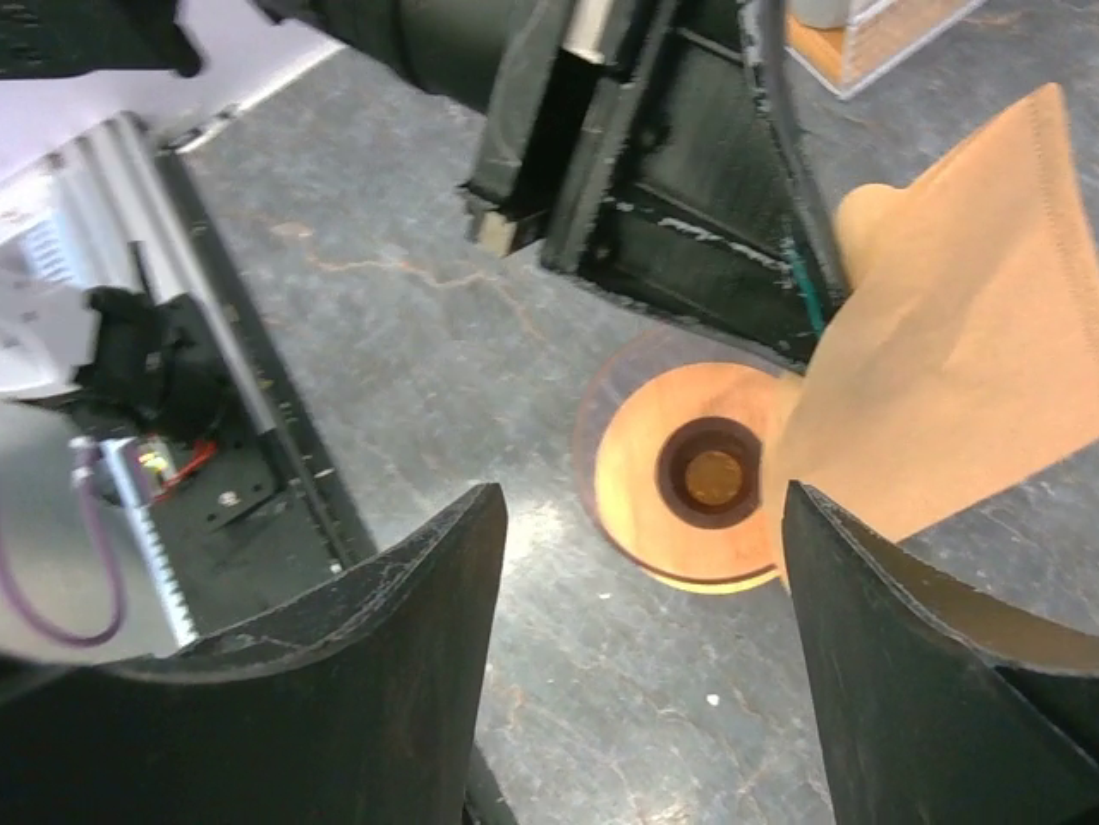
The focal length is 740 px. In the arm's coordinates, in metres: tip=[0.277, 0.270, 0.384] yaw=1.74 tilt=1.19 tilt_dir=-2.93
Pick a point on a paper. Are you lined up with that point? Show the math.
Paper: pixel (967, 382)
Where the gripper would land if it went straight down: (701, 586)
Error right in the image ≈ 0.072 m
Error up in the image ≈ 0.027 m
Image right, in the arm's axes = (cos(yaw), sin(yaw)) = (cos(1.74), sin(1.74)) = (-0.168, 0.986)
Image up, in the arm's axes = (-sin(yaw), cos(yaw)) = (-0.986, -0.168)
Move = error right × image right + error up × image up = 0.072 × (-0.168, 0.986) + 0.027 × (-0.986, -0.168) = (-0.039, 0.066) m
Target = tip + move = (0.277, 0.270) + (-0.039, 0.066) = (0.238, 0.336) m
Length of the move = √((-0.039)² + 0.066²) = 0.077 m
Lined up (within 0.02 m)? 0.077 ≥ 0.02, so no
